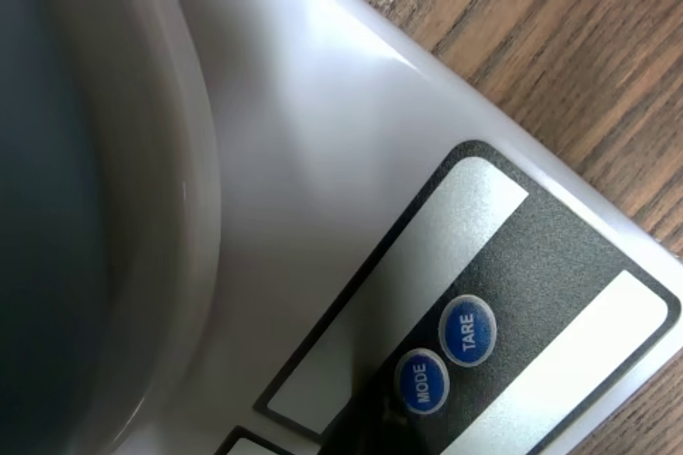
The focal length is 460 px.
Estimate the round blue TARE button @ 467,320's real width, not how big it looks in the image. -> 1.1 cm
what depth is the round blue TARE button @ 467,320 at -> 8.8 cm
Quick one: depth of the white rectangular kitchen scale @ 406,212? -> 8.1 cm
